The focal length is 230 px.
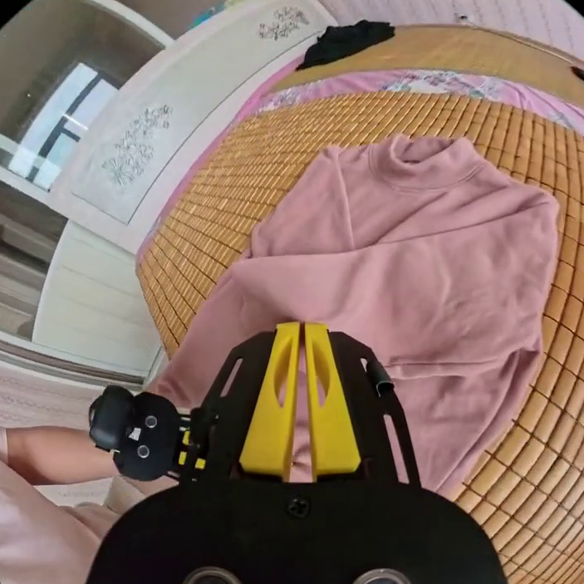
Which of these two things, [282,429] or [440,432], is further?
[440,432]

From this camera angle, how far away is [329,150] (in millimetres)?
368

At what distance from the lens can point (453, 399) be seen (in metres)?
0.161

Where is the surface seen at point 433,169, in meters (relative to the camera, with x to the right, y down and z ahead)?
(0.187, -0.173, 0.260)

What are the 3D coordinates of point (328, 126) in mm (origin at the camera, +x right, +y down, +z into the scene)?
(77, -373, 453)

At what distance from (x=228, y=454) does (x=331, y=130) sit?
1.854ft

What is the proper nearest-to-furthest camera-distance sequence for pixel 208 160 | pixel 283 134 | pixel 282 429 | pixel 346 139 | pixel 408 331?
1. pixel 282 429
2. pixel 408 331
3. pixel 346 139
4. pixel 283 134
5. pixel 208 160

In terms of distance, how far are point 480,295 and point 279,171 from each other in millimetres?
439

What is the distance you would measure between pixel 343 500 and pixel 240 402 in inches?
1.80

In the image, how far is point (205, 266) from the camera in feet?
1.566

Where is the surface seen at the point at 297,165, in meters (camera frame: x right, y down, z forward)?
(0.010, -0.257, 0.441)

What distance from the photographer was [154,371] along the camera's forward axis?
1317 millimetres

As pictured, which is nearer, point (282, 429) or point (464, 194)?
point (282, 429)

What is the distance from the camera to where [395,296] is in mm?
224

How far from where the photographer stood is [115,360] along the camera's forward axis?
1123 millimetres

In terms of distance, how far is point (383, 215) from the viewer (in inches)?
11.33

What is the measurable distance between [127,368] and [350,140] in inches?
61.85

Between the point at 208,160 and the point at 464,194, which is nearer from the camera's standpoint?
the point at 464,194

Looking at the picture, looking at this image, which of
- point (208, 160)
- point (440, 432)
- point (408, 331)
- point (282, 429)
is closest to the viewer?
point (282, 429)

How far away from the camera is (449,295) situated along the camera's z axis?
197mm

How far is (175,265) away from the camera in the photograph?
57.5cm

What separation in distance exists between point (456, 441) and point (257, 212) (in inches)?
18.42

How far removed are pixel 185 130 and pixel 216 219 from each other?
2.111 ft
